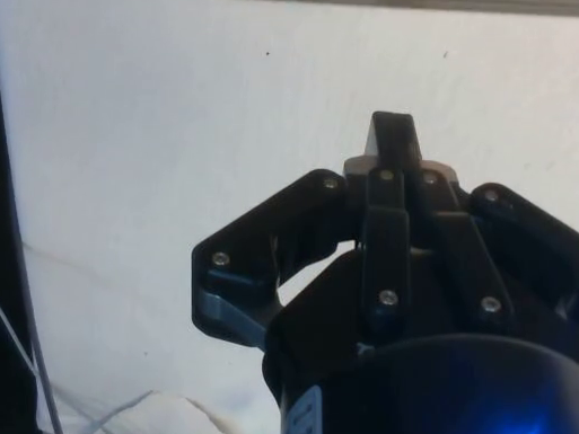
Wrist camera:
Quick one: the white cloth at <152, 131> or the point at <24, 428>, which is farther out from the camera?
point at <24, 428>
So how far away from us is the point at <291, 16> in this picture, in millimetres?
443
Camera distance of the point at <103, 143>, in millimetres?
526
